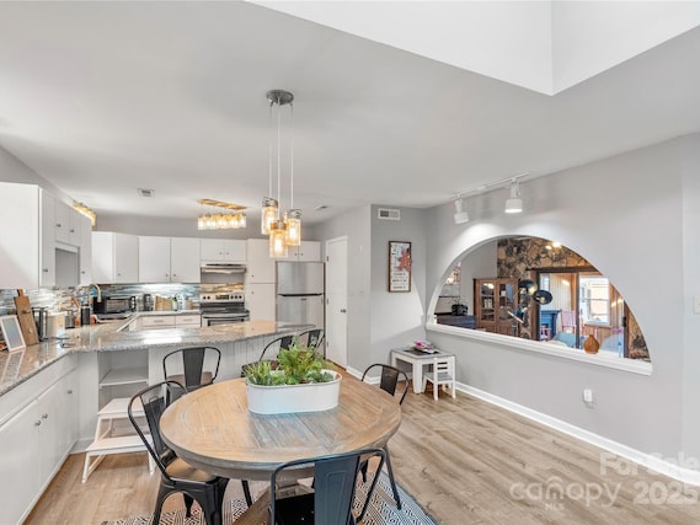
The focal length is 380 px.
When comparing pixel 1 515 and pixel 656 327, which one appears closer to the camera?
pixel 1 515

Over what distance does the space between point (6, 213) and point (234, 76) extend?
1965 millimetres

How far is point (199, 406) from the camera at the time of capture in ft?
6.48

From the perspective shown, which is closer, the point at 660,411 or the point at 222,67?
the point at 222,67

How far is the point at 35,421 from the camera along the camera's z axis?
2.18 meters

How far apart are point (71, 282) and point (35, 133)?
4.74 ft

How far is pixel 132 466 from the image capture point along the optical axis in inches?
111

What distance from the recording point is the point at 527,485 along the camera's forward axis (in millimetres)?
2689

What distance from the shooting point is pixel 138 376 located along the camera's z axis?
314 centimetres

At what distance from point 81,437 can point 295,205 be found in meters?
3.43

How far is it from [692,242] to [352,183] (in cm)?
280

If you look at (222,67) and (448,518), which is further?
(448,518)

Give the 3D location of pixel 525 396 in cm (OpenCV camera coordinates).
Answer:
(182, 139, 401)

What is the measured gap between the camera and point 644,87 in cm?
208

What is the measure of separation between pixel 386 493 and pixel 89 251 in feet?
12.2

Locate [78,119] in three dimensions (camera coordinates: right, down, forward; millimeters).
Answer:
(-1749, -917, 2353)

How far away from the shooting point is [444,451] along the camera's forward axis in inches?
125

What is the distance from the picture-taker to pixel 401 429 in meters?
3.58

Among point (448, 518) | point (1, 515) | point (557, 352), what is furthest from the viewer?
point (557, 352)

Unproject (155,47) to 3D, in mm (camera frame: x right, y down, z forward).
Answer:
(-855, -945, 1623)

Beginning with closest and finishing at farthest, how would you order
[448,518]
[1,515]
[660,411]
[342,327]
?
[1,515] → [448,518] → [660,411] → [342,327]

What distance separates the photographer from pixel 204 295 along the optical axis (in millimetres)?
6501

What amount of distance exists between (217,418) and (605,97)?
2.70 metres
